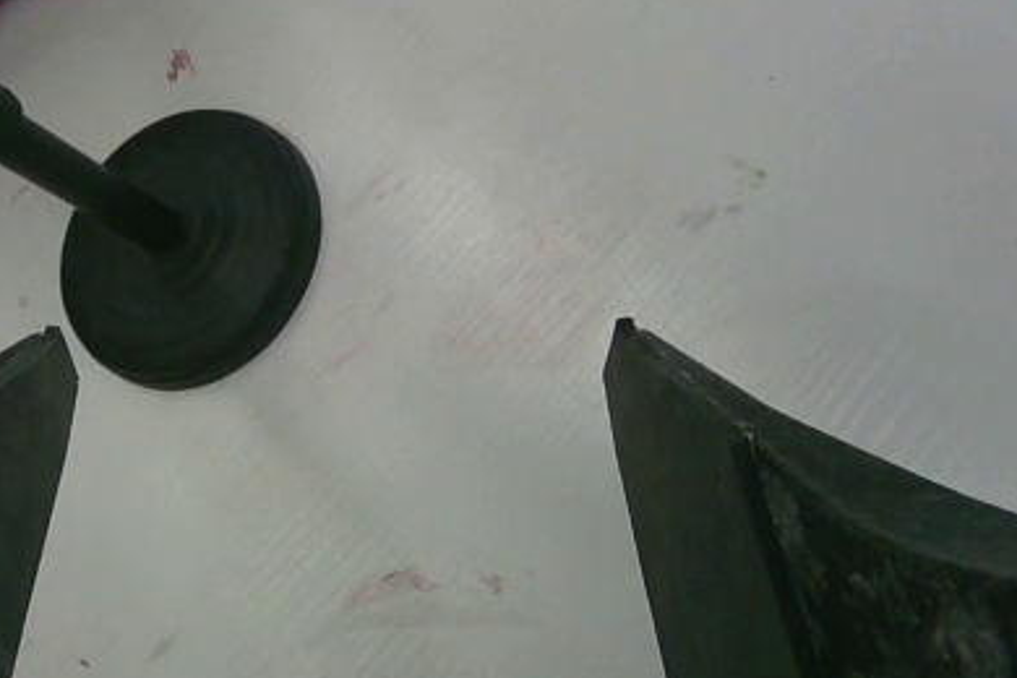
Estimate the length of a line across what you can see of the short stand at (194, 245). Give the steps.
True size ≈ 10.6 cm
Endpoints: (114, 372), (270, 128)
Apparent size = sqrt((270 - 114)^2 + (372 - 128)^2) = 290 px
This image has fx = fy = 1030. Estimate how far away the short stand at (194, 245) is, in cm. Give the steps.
Distance = focal length * true size / apparent size = 1030 * 10.6 / 290 = 37.6 cm
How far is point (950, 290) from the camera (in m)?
0.279
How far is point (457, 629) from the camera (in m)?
0.302
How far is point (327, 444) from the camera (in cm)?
34.1
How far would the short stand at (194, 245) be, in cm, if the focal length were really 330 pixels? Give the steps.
Distance = focal length * true size / apparent size = 330 * 10.6 / 290 = 12.1 cm
